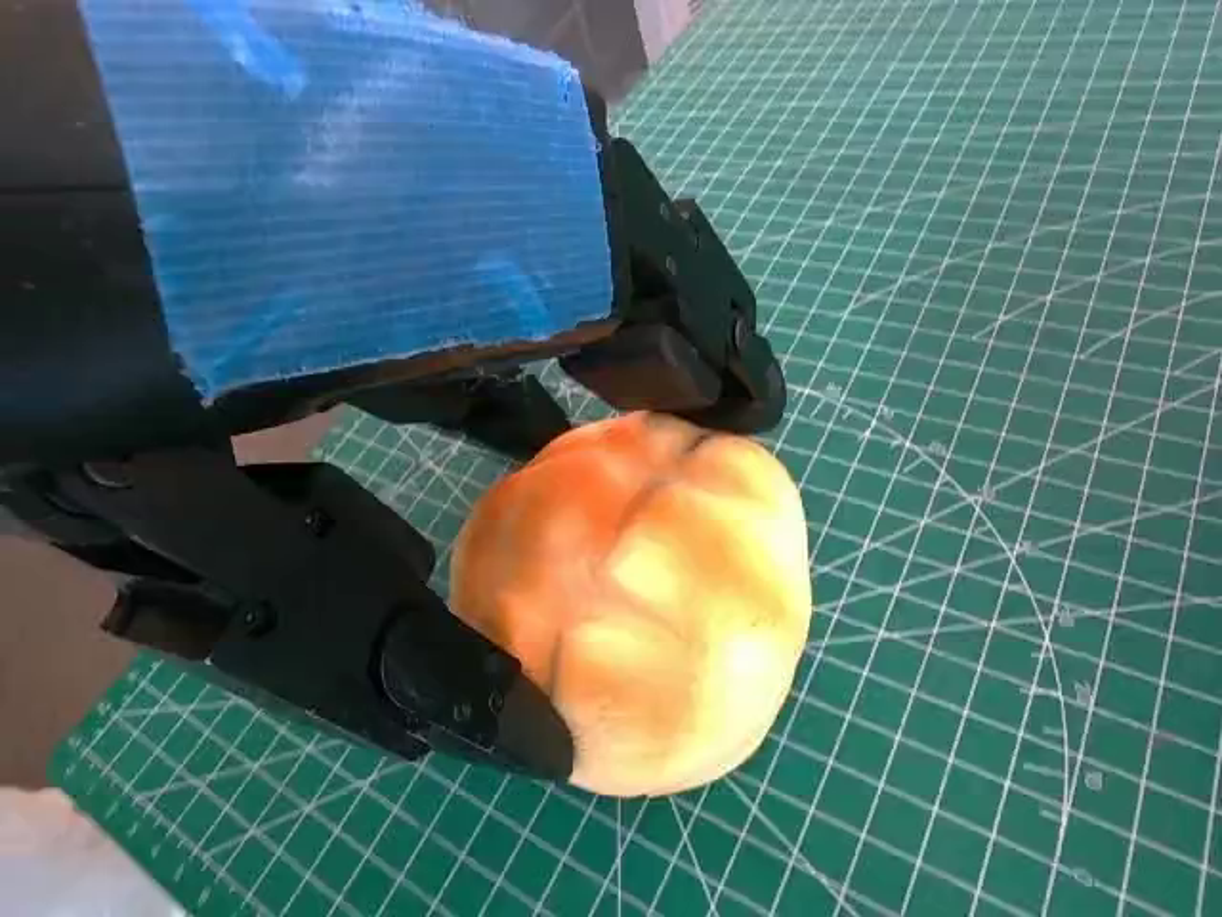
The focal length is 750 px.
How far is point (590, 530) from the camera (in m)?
0.132
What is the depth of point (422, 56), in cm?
6.5
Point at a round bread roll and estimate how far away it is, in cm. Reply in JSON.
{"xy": [634, 564], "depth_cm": 12.7}
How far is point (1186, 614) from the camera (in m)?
0.141
